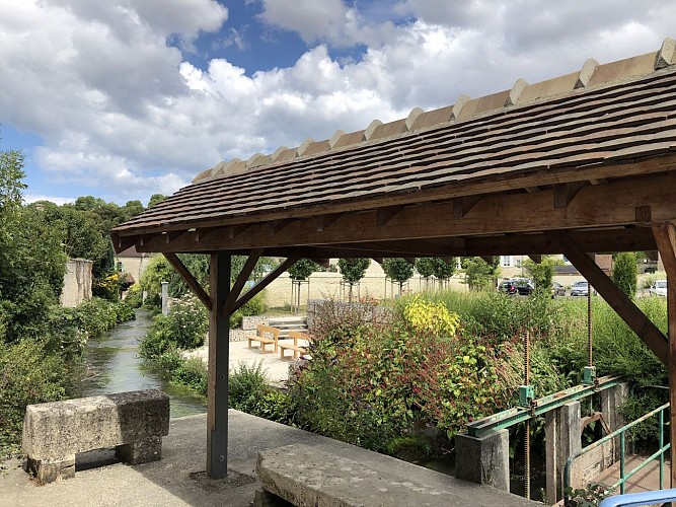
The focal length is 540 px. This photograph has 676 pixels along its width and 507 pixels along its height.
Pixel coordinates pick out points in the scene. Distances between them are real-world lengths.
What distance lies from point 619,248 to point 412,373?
12.3 ft

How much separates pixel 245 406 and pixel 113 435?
380cm

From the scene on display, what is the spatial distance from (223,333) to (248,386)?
4361mm

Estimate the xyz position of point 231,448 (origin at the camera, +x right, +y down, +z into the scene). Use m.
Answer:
(-1.39, 2.55, 7.02)

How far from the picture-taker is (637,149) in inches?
91.0

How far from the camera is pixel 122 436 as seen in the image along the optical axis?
246 inches

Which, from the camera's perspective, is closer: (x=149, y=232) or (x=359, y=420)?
(x=149, y=232)

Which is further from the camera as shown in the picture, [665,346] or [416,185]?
[416,185]

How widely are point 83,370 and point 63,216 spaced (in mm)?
23661

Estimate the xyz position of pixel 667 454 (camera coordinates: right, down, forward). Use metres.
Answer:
(4.32, 2.64, 7.04)

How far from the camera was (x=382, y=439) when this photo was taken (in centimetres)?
770

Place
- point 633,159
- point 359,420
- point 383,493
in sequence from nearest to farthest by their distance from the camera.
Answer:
point 633,159
point 383,493
point 359,420

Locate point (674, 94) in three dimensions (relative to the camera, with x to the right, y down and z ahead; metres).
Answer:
(1.79, -0.85, 2.86)

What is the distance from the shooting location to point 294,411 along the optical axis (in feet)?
29.2

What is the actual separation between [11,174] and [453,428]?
8.68 m

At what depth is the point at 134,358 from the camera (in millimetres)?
15594

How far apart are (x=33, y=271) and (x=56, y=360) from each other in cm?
220

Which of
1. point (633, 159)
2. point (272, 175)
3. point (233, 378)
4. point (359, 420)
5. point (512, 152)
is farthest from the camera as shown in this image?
point (233, 378)

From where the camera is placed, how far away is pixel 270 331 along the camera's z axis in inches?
642

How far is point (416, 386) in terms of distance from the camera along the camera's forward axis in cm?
766

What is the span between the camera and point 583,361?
7758mm

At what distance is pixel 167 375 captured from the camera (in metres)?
13.5

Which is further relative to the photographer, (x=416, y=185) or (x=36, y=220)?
(x=36, y=220)
